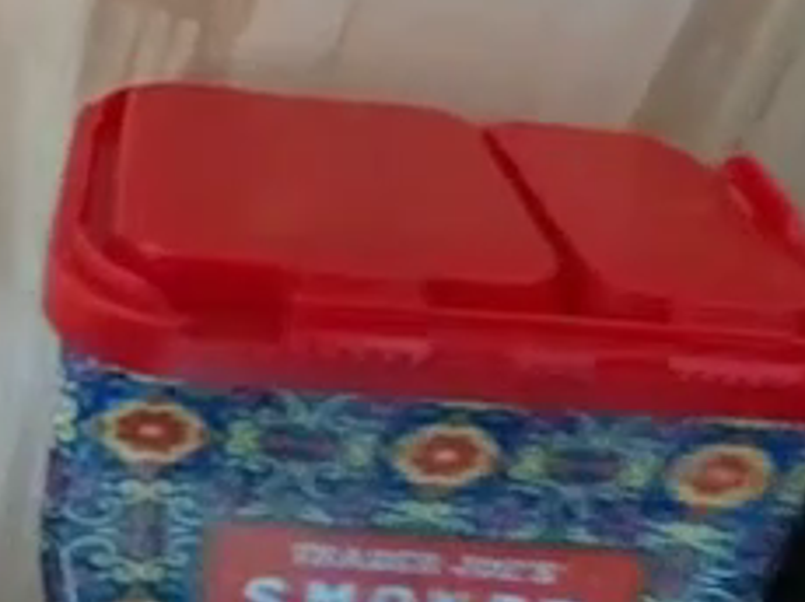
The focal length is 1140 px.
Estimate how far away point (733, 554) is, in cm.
9.4
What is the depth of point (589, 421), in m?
0.09
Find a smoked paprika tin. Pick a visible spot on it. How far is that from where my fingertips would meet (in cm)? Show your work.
Where the fingertips would meet: pixel (373, 514), depth ~ 11.0 cm
Smoked paprika tin: pixel (442, 516), depth ~ 8.9 cm
Ahead = object depth - fingertip depth = 8.9 - 11.0 = -2.1 cm
Right of the fingertips ~ 0.4 cm
Down from the fingertips ~ -0.3 cm
Total distance = sqrt(ahead**2 + right**2 + down**2) = sqrt((-2.1)**2 + 0.4**2 + (-0.3)**2) = 2.2 cm
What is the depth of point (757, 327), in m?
0.08
